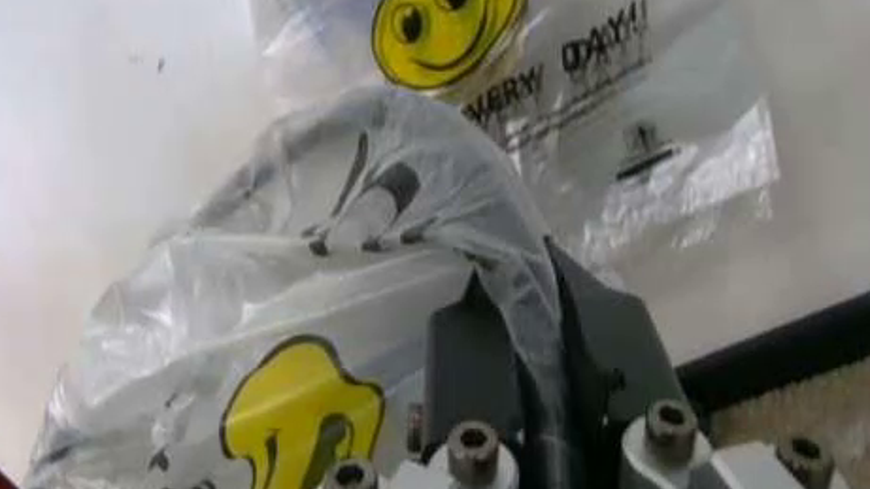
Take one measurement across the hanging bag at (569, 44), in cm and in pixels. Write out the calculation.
True size ~ 33.2 cm
Endpoints: (259, 44), (744, 44)
Size in pixels = 744 - 259 = 485 px
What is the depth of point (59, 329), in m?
0.651
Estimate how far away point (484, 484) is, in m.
0.085
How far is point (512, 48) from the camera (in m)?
0.386
